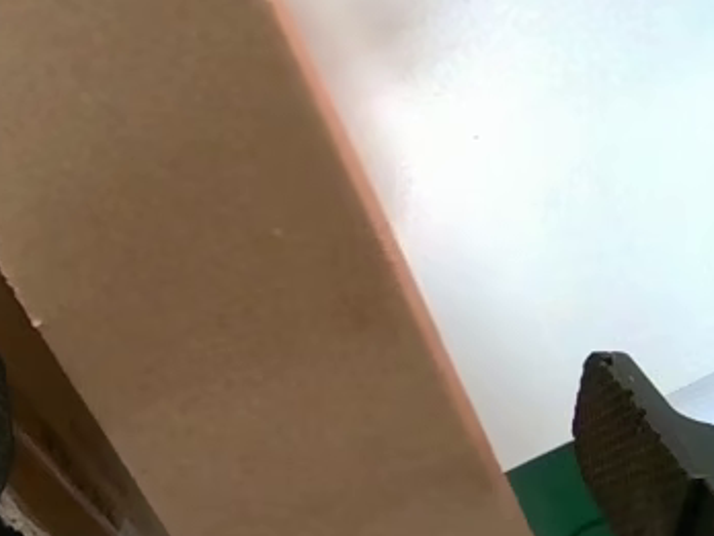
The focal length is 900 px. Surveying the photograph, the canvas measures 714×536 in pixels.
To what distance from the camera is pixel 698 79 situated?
28.9 centimetres

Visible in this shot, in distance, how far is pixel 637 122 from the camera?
292mm

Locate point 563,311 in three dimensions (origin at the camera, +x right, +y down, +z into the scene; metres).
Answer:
(0.068, 0.015, 0.315)

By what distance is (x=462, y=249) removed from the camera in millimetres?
302

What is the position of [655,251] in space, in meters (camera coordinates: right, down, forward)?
(0.096, -0.005, 0.310)

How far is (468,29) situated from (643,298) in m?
0.11

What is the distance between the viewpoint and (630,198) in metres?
0.30

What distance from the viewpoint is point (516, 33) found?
27.8 cm

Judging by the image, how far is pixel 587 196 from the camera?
300 millimetres

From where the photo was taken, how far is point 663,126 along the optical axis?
294mm

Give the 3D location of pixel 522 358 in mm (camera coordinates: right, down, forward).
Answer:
(56, 32, 319)

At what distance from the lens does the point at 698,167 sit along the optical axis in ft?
0.98

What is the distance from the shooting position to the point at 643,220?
30.5cm
